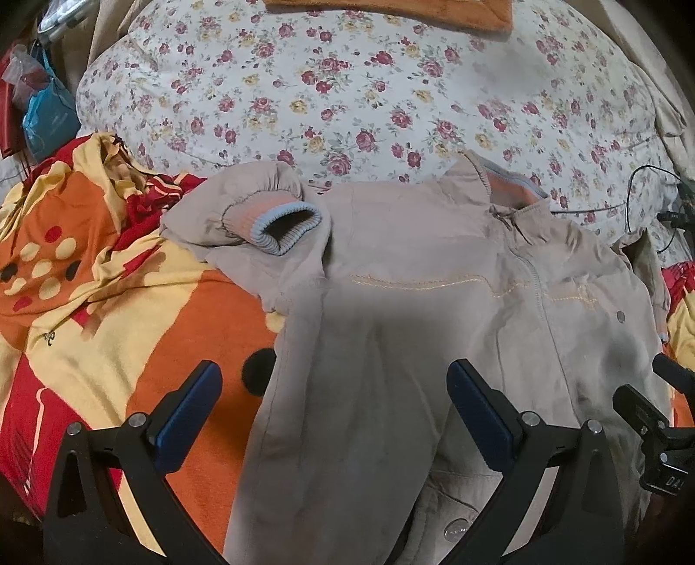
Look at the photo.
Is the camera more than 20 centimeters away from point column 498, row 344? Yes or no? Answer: No.
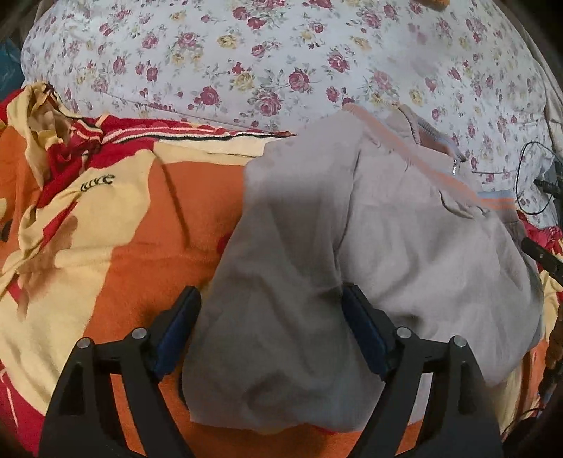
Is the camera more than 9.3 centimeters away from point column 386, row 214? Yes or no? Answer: Yes.
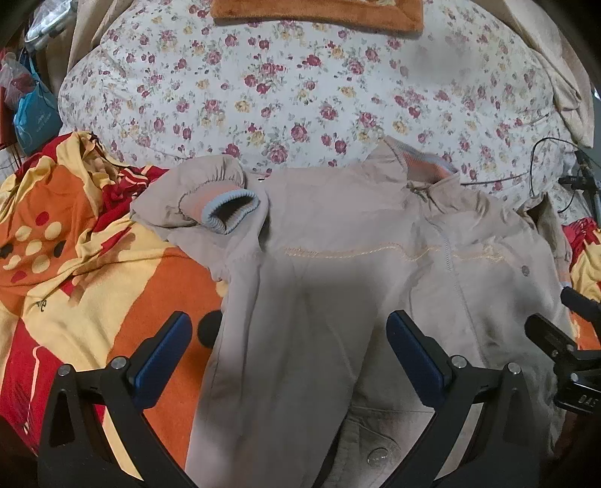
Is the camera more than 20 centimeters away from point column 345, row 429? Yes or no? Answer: No.
